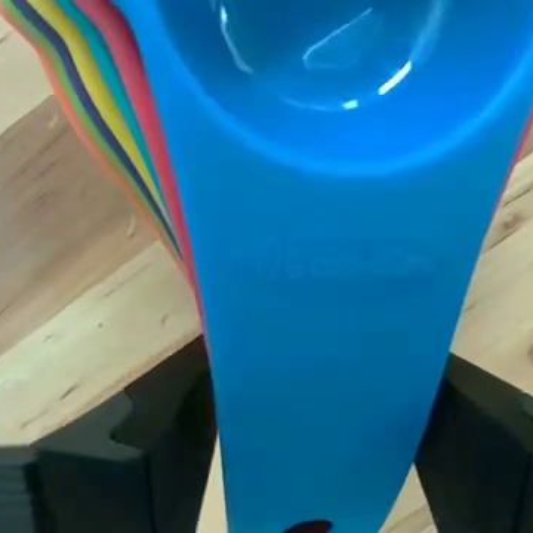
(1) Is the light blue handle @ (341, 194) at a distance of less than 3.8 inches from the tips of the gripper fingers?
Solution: yes
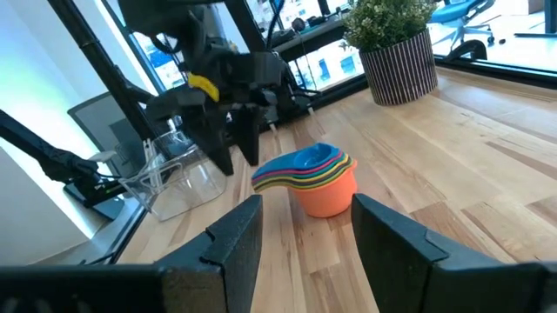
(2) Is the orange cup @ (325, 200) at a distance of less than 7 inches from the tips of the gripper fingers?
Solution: no
